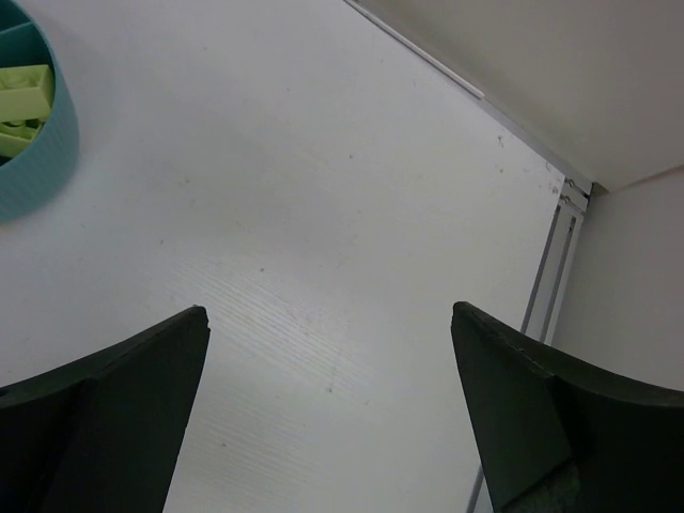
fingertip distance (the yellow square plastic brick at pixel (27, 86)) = 25 cm
